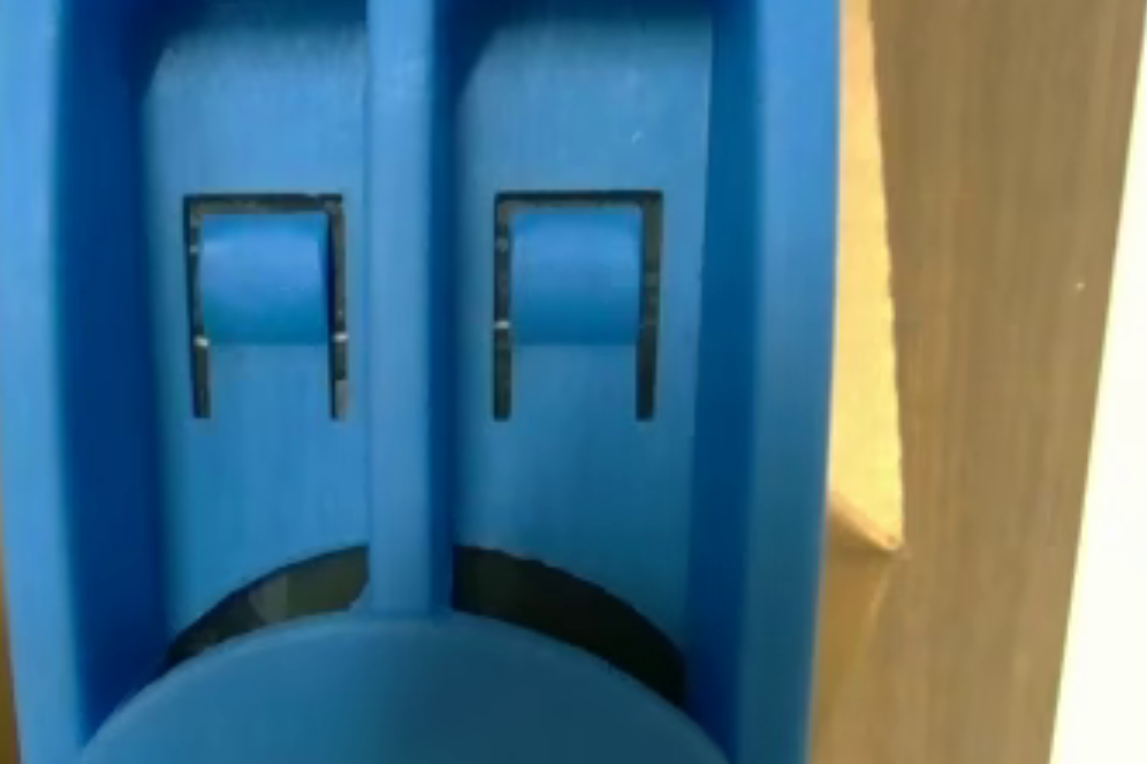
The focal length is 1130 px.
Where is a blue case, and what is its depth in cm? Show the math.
Location: (412, 126)
Opposite edges: (5, 504), (823, 504)
Size in the image = 823 - 5 = 818 px
Actual size ≈ 5.1 cm
Depth = focal length × actual size / size in the image = 1130 × 5.1 / 818 = 7.0 cm
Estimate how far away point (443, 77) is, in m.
0.068
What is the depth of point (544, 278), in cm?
7.2
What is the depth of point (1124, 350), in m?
0.391
